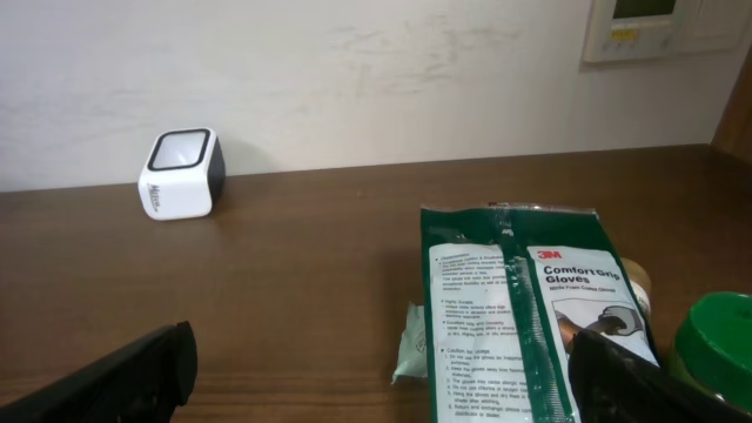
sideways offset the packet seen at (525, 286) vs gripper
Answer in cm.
10.1 cm right
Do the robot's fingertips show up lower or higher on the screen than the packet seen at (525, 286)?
Lower
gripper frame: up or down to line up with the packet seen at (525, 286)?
Down
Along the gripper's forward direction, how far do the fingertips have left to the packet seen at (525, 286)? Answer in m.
Approx. 0.139 m
